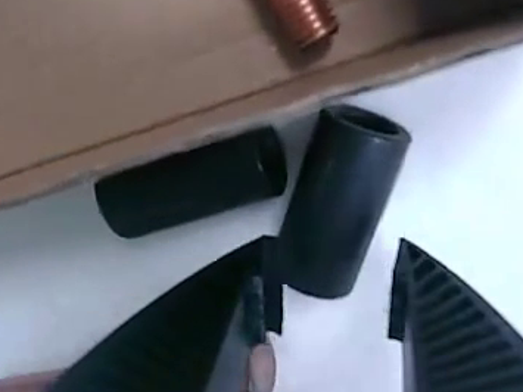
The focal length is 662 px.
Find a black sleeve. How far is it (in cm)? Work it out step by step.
Pixel: (340, 201)
Edge pixels: (297, 291), (370, 110)
Apparent span = sqrt((370 - 297)^2 + (291 - 110)^2) = 195 px
Actual span: about 3.9 cm
Depth = focal length * actual span / apparent span = 662 * 3.9 / 195 = 13.2 cm
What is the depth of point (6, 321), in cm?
16.3
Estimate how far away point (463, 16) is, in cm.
12.3
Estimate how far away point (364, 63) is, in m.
0.11
